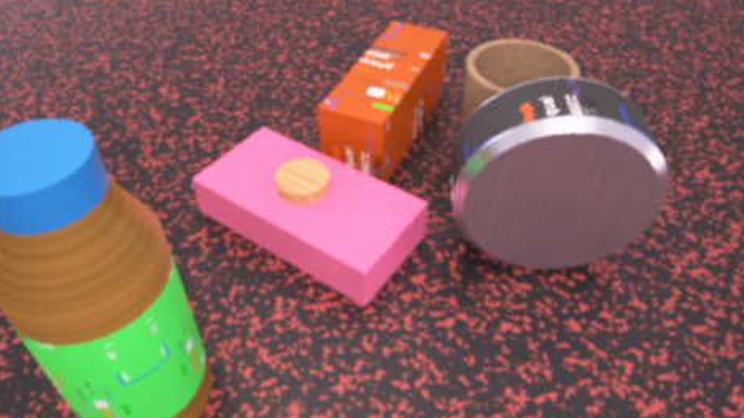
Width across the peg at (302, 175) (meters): 0.026 metres
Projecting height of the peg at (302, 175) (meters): 0.007 metres
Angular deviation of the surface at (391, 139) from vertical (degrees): 0°
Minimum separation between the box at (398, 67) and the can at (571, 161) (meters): 0.037 metres
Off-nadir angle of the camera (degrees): 45°
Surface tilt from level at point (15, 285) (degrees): 65°
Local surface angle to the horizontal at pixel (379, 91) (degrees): 0°
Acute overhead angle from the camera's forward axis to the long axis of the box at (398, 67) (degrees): 23°
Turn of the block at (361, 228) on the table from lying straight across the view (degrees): 34°
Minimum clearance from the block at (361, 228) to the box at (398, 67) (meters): 0.007 metres
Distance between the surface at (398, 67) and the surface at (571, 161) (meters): 0.124 metres
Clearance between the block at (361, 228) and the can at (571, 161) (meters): 0.013 metres
